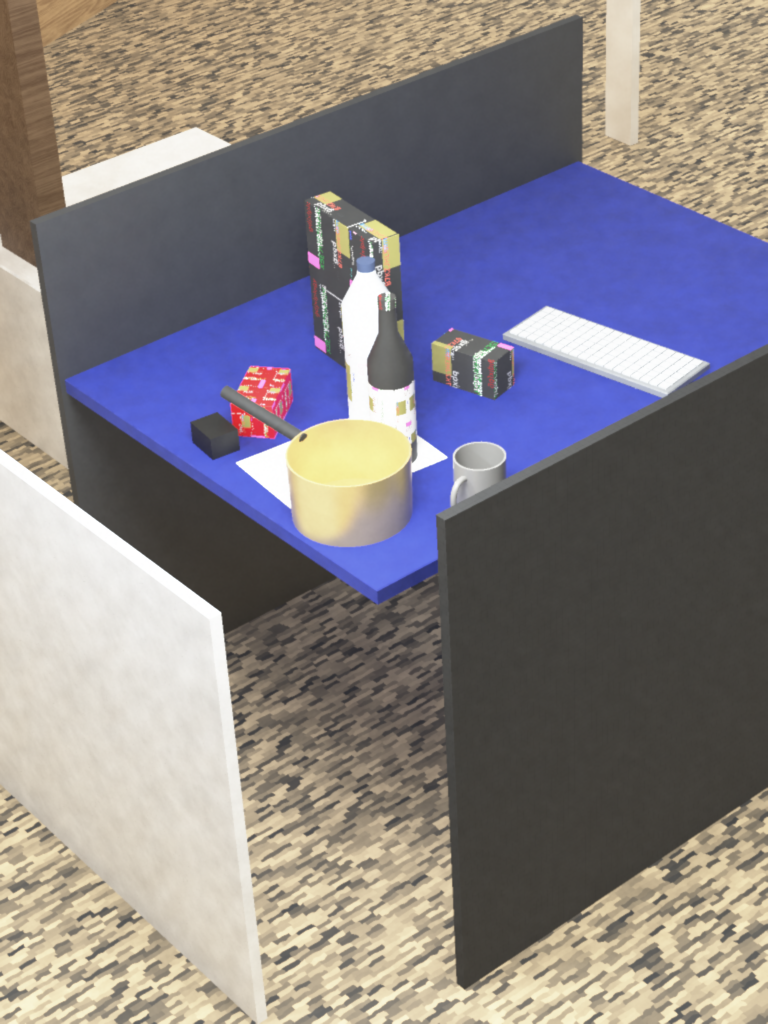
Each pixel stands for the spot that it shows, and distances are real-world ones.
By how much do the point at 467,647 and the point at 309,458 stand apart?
0.479 meters

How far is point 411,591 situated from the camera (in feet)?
14.845

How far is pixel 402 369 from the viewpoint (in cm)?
349.7

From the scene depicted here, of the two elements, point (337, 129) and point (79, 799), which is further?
point (337, 129)

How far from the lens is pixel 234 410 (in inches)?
144.78

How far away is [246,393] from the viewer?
3.696 metres

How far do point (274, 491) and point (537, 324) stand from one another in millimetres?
670

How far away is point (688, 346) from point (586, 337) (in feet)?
0.597

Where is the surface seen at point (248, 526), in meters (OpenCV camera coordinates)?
(-0.271, 0.029, 4.350)

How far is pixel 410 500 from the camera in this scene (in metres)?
3.454

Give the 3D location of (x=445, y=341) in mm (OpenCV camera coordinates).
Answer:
(107, -297, 3786)

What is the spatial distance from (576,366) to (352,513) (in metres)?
0.658

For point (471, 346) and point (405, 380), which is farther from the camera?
point (471, 346)

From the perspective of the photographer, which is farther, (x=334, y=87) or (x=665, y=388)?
(x=334, y=87)

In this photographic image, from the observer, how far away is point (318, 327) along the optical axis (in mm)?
3906

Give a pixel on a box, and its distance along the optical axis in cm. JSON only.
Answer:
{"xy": [265, 394], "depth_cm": 369.0}

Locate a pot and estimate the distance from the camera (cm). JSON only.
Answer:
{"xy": [343, 465], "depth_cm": 355.6}

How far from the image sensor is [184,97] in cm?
672.3

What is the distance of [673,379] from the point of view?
3.756 m
